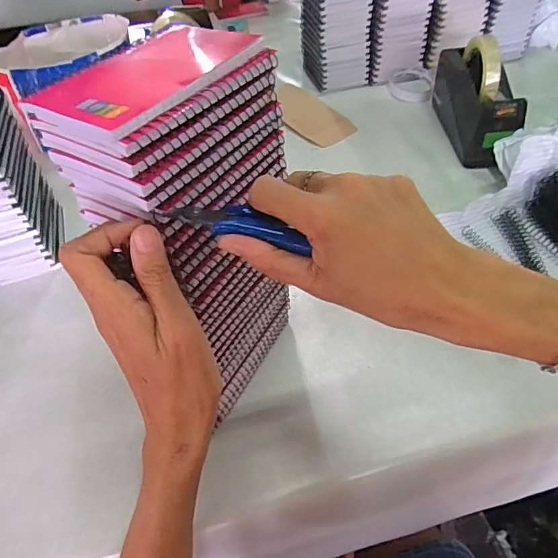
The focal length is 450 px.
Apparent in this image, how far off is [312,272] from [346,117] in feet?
1.88

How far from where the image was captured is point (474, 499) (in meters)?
0.43

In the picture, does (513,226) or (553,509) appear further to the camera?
(553,509)

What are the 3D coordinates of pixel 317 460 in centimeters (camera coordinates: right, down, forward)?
(3.4, 15.9, 38.9)

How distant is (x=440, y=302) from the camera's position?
224 mm

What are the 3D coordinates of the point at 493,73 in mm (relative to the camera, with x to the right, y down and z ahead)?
(286, -274, 594)

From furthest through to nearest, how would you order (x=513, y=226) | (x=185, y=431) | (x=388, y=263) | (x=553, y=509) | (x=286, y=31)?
(x=286, y=31), (x=553, y=509), (x=513, y=226), (x=185, y=431), (x=388, y=263)

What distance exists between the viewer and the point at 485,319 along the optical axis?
0.722 ft

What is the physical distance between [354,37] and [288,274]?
0.65 m

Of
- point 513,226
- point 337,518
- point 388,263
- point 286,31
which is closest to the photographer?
point 388,263

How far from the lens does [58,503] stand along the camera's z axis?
375mm

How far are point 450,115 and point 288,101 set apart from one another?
0.27m

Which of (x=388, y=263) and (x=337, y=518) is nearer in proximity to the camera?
(x=388, y=263)

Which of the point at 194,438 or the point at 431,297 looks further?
the point at 194,438

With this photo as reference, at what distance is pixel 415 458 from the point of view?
382 mm

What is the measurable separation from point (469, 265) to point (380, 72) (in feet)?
2.17

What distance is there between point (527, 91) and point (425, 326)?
2.467ft

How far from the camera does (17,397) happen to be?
1.477 ft

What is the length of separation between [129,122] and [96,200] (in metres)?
0.08

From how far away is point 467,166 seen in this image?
0.64 metres

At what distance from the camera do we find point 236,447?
0.40 meters

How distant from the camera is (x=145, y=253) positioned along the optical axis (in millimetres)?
246

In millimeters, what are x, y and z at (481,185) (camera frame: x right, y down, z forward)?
(273, -126, 600)
